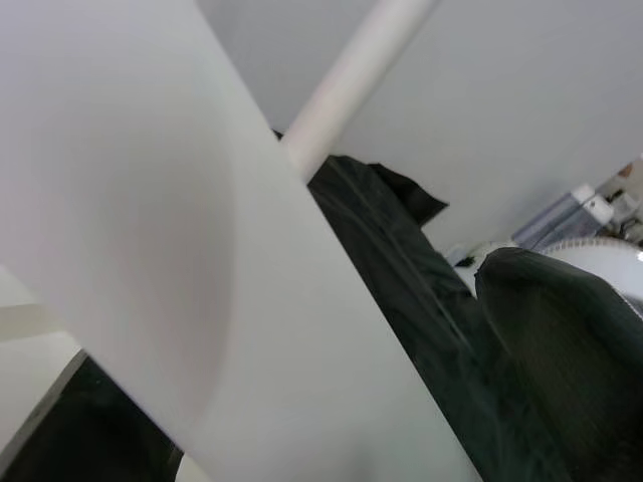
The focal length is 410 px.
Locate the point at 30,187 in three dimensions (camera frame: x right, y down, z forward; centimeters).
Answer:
(-4.7, -0.8, 6.5)

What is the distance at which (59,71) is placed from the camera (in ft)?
0.217

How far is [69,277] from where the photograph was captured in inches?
2.57

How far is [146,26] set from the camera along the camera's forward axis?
69mm

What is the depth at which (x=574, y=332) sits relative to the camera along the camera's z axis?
0.066 meters

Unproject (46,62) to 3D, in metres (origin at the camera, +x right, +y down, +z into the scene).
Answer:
(-0.044, -0.028, 0.065)

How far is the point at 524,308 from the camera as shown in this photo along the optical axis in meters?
0.079

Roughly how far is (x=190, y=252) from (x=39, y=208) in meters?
0.024

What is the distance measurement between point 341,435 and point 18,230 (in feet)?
0.200

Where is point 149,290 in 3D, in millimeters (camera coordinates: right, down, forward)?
(-29, 9, 69)

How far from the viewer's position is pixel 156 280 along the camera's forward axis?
0.227ft

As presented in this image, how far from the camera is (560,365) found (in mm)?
68

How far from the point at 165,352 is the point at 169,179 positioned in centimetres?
3.0

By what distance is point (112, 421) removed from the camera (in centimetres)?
6.2

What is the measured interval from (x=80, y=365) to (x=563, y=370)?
80mm

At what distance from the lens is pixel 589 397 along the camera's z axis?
62 millimetres

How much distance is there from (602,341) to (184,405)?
0.220 ft

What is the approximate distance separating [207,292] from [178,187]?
0.019m
